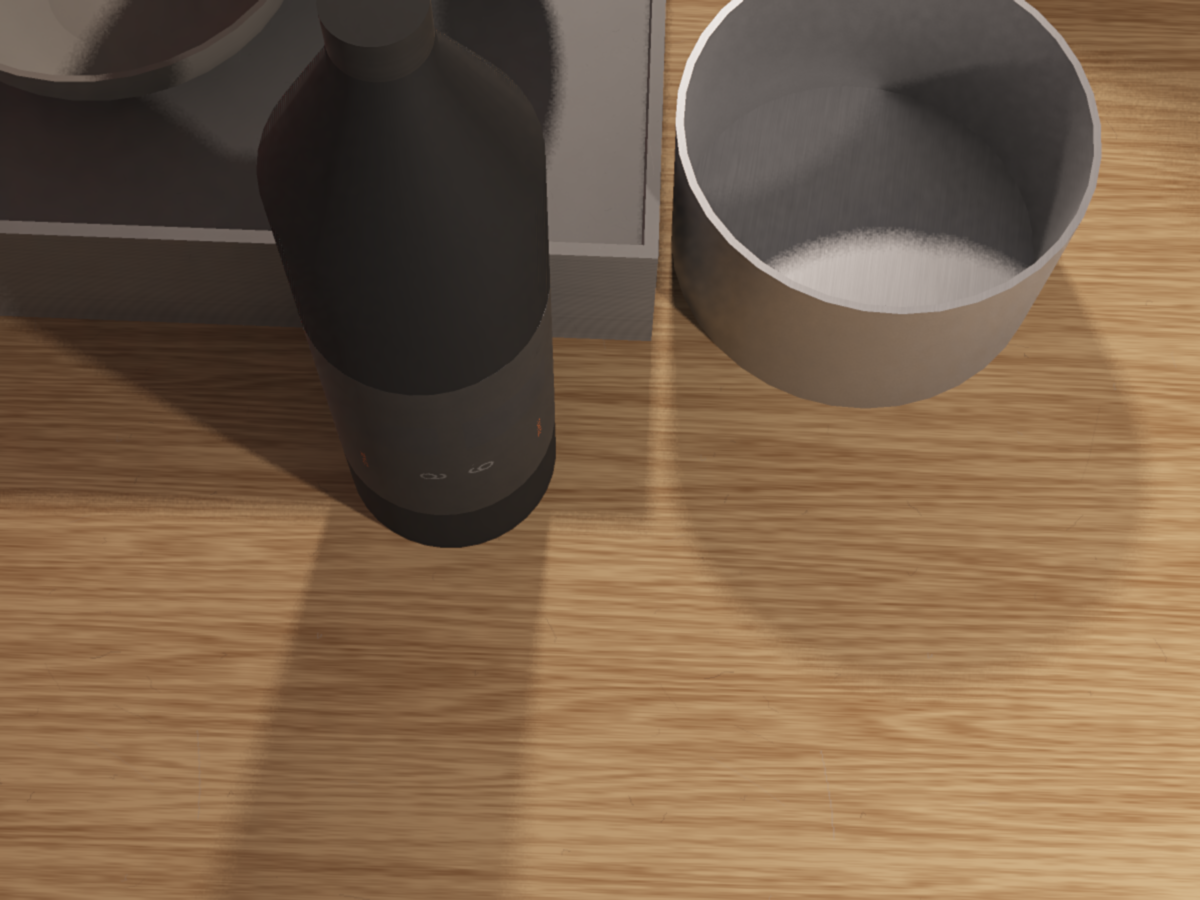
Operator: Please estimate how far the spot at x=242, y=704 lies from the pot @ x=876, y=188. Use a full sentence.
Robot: A straight line from the spot at x=242, y=704 to the pot @ x=876, y=188 would be 359 mm long.
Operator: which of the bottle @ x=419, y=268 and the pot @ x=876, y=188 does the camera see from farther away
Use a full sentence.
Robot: As for the bottle @ x=419, y=268 and the pot @ x=876, y=188, the farther away is the pot.
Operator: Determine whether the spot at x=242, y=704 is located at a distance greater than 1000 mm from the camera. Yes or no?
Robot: No
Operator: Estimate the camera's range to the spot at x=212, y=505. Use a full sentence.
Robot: The z-distance from the camera to the spot at x=212, y=505 is 741 mm.
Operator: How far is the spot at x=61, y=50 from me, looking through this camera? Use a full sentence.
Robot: The camera is separated from the spot at x=61, y=50 by 817 mm.
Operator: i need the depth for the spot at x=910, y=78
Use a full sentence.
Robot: From the lens, the spot at x=910, y=78 is about 806 mm away.
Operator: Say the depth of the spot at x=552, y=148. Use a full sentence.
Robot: The range from the camera to the spot at x=552, y=148 is 806 mm.
